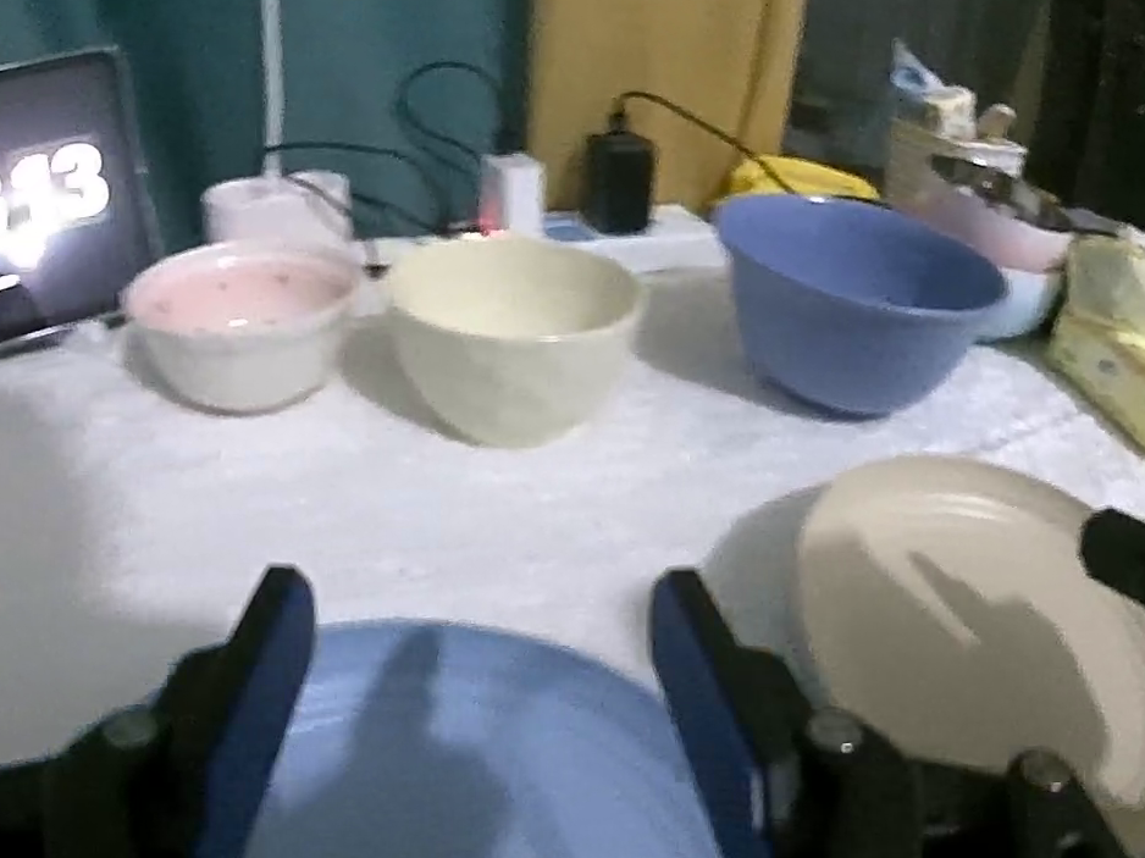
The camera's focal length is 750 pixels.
Q1. How much jaw opening does the cream bowl at (503,302) require?
A1. Roughly 10.3 centimeters.

Q2. If I'm looking through this camera, how far away is the beige plate?
A2. Roughly 23.9 centimeters.

Q3. Estimate the distance that separates the cream bowl at (503,302) and the large blue bowl at (862,308).
A3. Roughly 18.4 centimeters.

Q4. Which one is farther, camera-wise: the large blue bowl at (862,308) or the cream bowl at (503,302)?
A4. The cream bowl.

